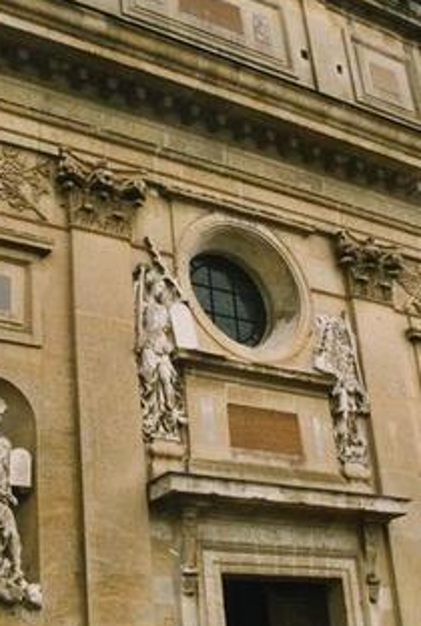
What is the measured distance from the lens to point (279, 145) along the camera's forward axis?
520 inches

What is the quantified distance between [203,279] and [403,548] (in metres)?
3.91

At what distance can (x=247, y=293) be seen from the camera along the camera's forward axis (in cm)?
1290

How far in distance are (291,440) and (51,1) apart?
17.9 feet

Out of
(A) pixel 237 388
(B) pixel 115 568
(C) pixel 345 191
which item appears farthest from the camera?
(C) pixel 345 191

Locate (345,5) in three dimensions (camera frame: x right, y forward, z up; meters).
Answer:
(2.02, 15.77, 4.59)

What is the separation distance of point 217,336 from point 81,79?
127 inches

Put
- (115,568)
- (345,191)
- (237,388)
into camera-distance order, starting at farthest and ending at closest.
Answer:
(345,191)
(237,388)
(115,568)

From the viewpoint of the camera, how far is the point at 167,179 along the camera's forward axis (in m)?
12.0

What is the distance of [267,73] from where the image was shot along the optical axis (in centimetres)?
1288

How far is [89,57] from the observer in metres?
11.5

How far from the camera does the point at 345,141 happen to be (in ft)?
44.3

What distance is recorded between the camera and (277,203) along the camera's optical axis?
13.0m

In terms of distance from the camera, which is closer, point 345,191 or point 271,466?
point 271,466

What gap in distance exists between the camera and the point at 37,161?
1112cm

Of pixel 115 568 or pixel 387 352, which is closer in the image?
pixel 115 568

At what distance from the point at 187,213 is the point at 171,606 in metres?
4.53

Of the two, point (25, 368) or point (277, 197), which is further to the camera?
point (277, 197)

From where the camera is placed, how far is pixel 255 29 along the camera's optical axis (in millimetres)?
14425

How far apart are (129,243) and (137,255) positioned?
205 mm

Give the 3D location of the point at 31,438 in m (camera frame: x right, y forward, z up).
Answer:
(-1.71, 9.84, -1.20)

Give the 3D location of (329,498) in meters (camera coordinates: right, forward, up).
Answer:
(1.28, 11.08, -1.99)

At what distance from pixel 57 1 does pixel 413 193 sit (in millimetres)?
5758
